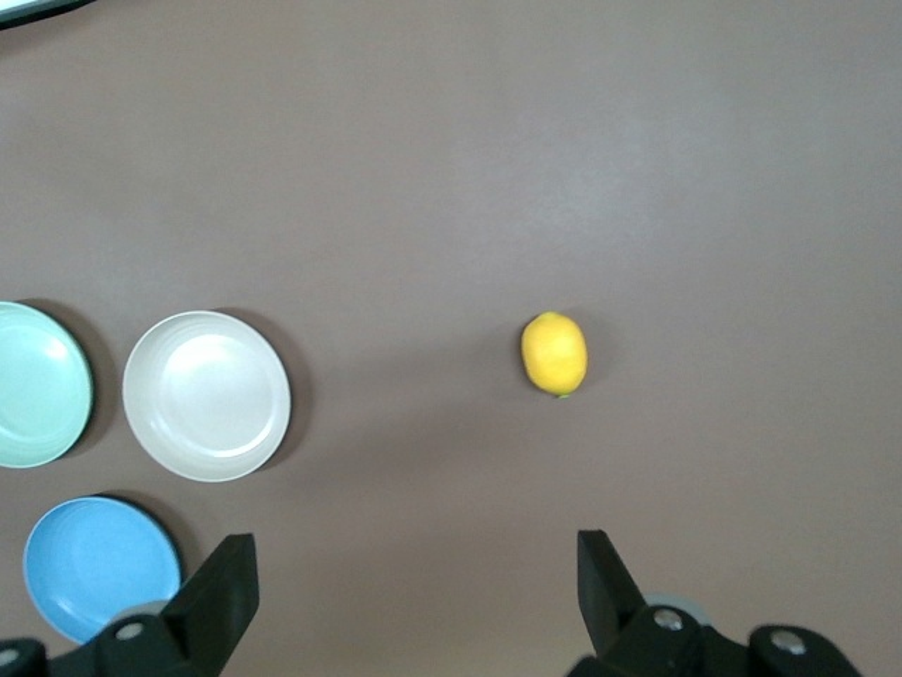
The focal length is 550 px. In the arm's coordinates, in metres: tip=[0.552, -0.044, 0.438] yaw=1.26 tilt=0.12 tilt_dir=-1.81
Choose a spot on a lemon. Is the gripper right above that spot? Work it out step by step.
Lemon: pixel (553, 344)
Spot straight below the gripper: (487, 344)
Error right in the picture ≈ 0.068 m
Error up in the picture ≈ 0.008 m
Picture right, in the arm's axes = (cos(yaw), sin(yaw)) = (cos(1.26), sin(1.26)) = (0.306, 0.952)
Picture up, in the arm's axes = (-sin(yaw), cos(yaw)) = (-0.952, 0.306)
Move = error right × picture right + error up × picture up = 0.068 × (0.306, 0.952) + 0.008 × (-0.952, 0.306) = (0.013, 0.067) m
New position = tip + move = (0.552, -0.044) + (0.013, 0.067) = (0.565, 0.023) m
Distance to move = √(0.013² + 0.067²) = 0.068 m
Lined up (within 0.02 m)? 0.068 ≥ 0.02, so no
